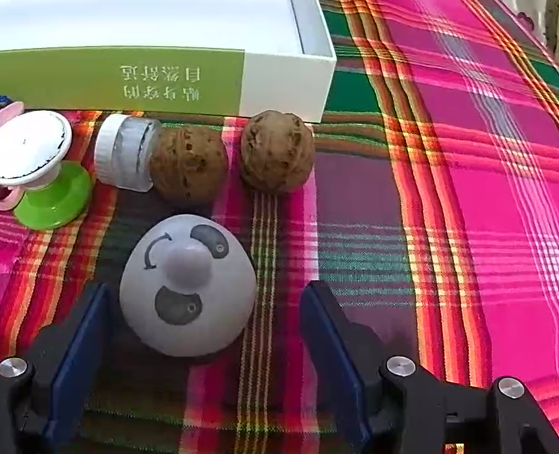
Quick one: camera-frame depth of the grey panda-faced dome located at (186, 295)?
roughly 4.1 inches
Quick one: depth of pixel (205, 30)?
roughly 8.1 inches
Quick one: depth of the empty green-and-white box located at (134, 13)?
roughly 8.3 inches
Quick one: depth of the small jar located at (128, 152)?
roughly 4.9 inches
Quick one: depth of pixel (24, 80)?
roughly 5.5 inches
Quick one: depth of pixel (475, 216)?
roughly 6.4 inches
